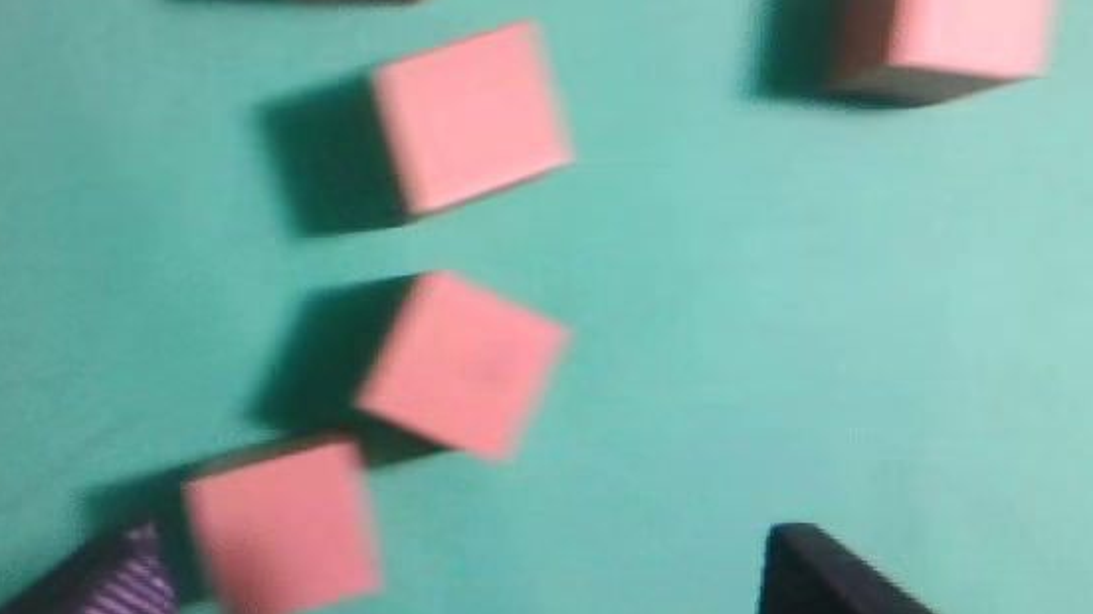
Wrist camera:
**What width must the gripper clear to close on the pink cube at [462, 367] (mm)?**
33 mm

